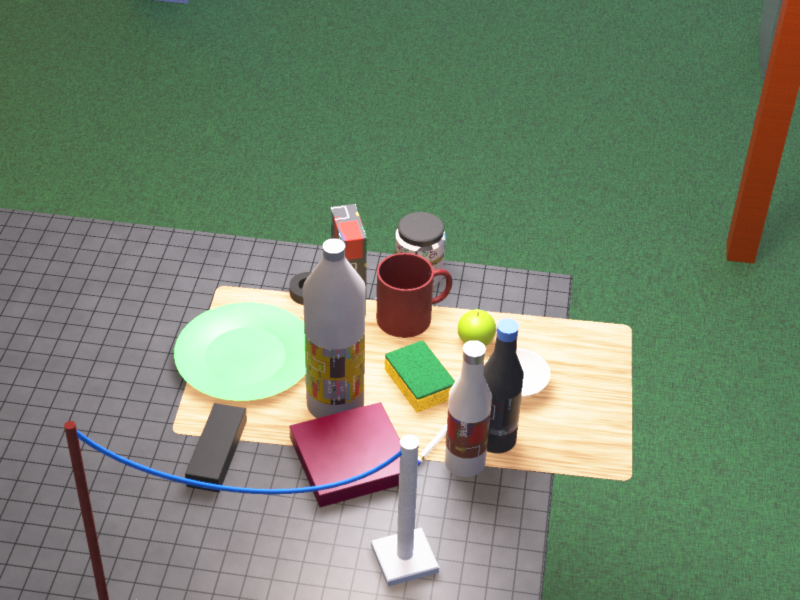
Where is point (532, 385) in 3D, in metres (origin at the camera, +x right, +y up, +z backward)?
(0.204, -0.131, -2.208)

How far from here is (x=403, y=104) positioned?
397.8cm

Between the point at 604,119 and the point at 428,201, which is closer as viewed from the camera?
the point at 428,201

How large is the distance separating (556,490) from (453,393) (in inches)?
41.31

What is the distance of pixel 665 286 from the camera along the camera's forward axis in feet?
11.31

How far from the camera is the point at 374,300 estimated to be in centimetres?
234.9

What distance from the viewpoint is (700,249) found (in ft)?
11.65

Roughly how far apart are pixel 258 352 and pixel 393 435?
28.6 centimetres

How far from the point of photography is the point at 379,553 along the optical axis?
6.410ft

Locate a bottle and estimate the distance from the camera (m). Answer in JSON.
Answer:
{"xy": [468, 415], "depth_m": 1.987}

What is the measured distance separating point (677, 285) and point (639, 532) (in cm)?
77.1

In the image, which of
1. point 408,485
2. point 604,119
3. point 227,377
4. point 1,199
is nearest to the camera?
point 408,485

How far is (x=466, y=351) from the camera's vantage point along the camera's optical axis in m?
1.94

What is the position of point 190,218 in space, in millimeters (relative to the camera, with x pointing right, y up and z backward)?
(-524, 204, -3593)

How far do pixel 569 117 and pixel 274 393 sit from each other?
200.8 cm

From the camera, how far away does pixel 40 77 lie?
4033mm

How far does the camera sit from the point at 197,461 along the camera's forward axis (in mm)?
2045
